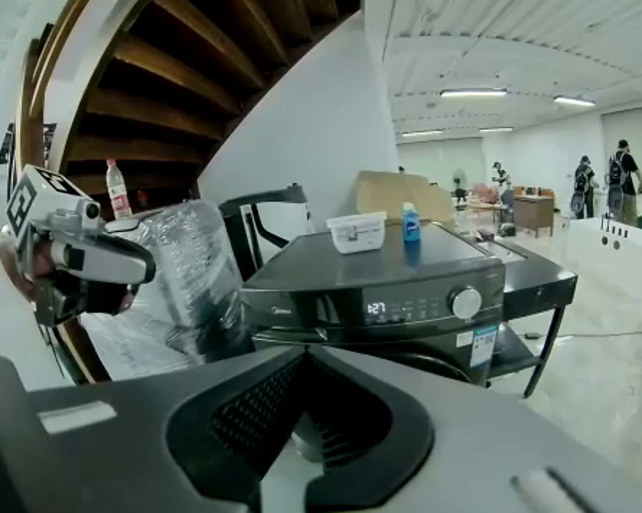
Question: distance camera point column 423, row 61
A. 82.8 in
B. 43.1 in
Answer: A.

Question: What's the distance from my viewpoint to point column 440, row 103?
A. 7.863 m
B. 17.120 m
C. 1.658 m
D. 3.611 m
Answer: D.

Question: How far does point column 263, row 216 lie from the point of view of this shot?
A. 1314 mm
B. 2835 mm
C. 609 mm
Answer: A.

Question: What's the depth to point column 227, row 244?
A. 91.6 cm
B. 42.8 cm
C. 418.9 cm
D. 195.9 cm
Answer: A.

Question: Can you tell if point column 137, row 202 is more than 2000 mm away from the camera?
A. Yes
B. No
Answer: B.

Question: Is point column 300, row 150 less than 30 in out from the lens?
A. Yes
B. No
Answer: B.

